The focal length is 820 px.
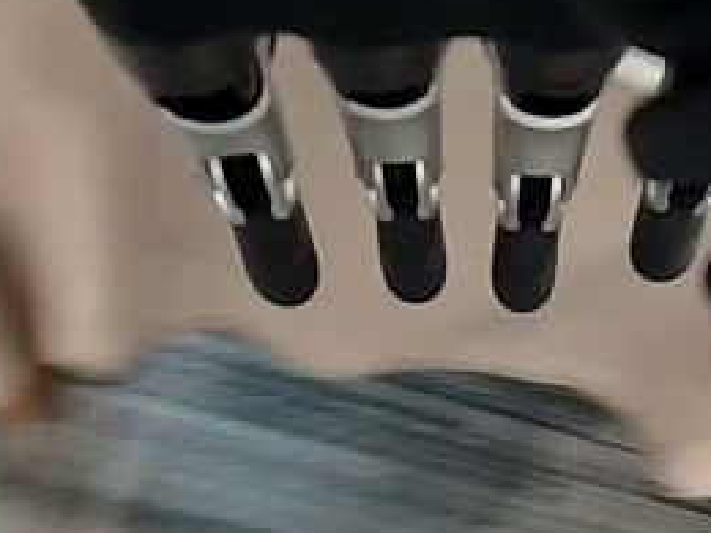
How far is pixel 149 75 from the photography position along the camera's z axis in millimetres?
119

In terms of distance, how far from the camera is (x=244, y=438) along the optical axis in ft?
1.979

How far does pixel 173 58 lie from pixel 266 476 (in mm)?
510

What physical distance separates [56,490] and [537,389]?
358mm

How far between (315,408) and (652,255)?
47.2cm

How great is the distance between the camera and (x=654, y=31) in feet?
0.207

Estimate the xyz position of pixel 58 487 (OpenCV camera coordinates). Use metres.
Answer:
(-0.204, 0.155, 0.584)

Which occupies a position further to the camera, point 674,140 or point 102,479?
point 102,479

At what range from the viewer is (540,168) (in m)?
0.149

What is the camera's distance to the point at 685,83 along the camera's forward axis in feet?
0.210

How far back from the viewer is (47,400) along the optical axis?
604 mm

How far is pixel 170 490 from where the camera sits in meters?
0.590

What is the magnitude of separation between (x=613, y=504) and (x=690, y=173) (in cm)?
59.9

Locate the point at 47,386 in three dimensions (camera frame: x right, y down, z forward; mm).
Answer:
(-215, 88, 612)

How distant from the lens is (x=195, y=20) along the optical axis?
92mm

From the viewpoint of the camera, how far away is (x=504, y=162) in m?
0.152

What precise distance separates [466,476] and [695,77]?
569 millimetres

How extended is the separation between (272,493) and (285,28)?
53.0cm

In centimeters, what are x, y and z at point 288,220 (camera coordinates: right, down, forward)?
(-1.2, -0.8, 15.7)
